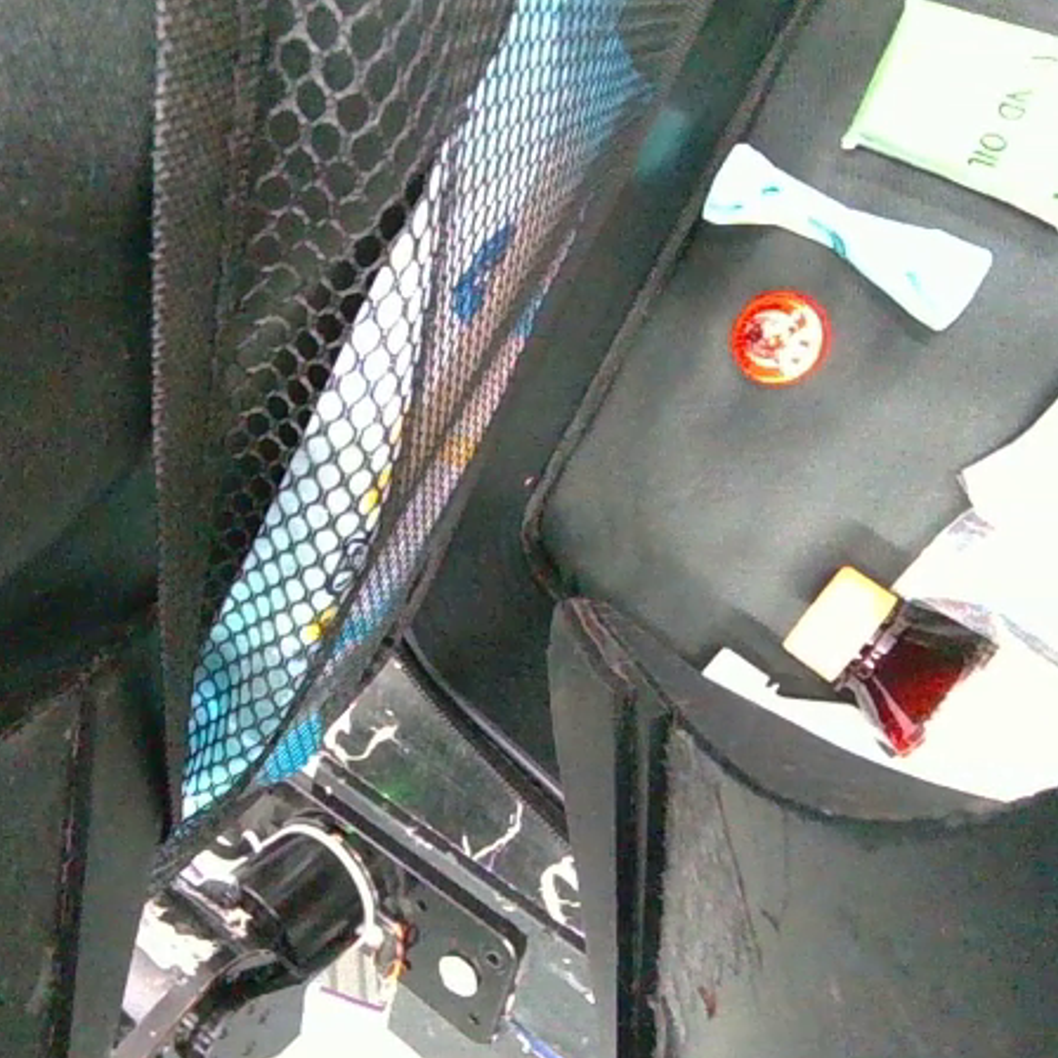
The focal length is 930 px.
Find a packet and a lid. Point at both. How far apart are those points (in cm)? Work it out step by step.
Packet: at (1037, 119), depth ≈ 20.5 cm
Lid: at (853, 608), depth ≈ 24.1 cm
Difference across the image ≈ 11.6 cm
Depth difference = 24.1 - 20.5 = 3.6 cm
Straight-line distance = sqrt(difference across the image^2 + depth difference^2) = sqrt(11.6^2 + 3.6^2) = 12.1 cm
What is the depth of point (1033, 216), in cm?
22.4
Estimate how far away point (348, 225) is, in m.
0.098
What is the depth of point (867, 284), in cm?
25.1
